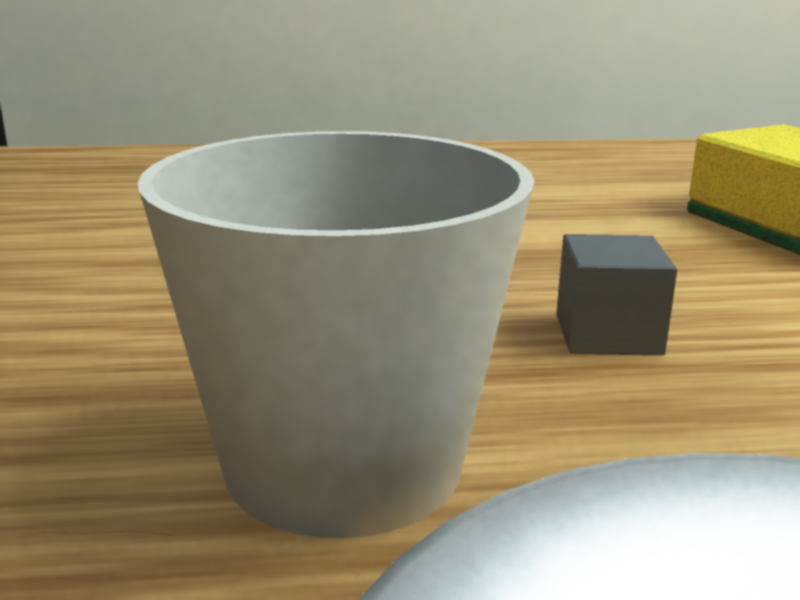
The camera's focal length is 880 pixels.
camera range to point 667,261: 11.1 inches
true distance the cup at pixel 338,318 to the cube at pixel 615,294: 5.4 inches
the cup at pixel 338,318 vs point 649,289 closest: the cup at pixel 338,318
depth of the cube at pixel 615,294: 11.0 inches
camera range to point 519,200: 7.1 inches
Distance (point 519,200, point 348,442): 2.4 inches
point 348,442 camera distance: 7.3 inches
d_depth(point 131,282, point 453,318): 6.5 inches
